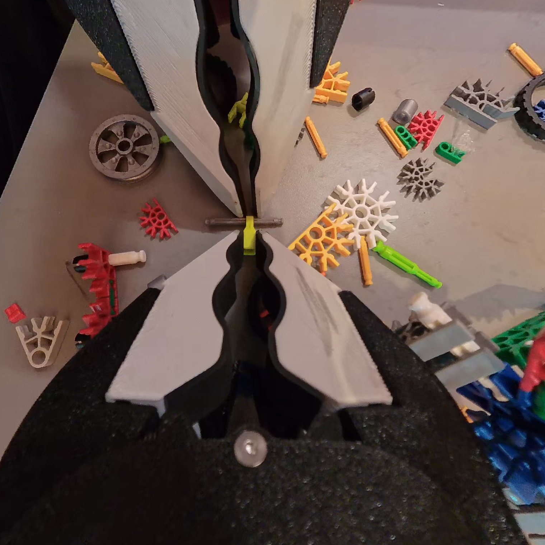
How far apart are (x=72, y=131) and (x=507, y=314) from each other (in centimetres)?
25.5

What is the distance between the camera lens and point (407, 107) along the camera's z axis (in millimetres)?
161

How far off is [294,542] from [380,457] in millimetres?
20

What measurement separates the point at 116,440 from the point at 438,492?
0.187ft

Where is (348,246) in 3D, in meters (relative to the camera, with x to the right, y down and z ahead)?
(0.039, -0.015, 0.156)

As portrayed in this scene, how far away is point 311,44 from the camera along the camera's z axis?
95 millimetres

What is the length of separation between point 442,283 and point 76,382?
16.2cm

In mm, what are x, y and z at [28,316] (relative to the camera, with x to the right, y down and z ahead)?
(-125, 22, 140)

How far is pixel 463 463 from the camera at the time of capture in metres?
0.057

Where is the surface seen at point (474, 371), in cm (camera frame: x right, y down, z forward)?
(5.2, 2.5, 8.0)

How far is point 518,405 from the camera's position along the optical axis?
7.7 centimetres

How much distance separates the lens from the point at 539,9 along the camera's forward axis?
18.6 centimetres

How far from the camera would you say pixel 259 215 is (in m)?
0.149

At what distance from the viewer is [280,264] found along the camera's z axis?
4.30 inches

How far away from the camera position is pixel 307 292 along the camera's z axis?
9.6 cm

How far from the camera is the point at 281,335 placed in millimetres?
80

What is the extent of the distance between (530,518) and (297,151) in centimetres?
16.6
